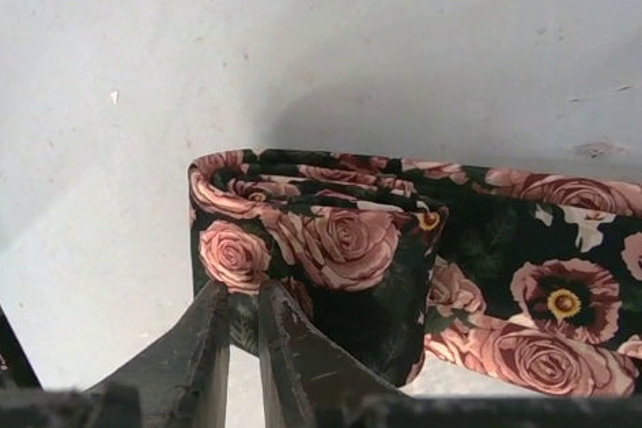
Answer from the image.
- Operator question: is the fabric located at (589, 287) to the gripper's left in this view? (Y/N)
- N
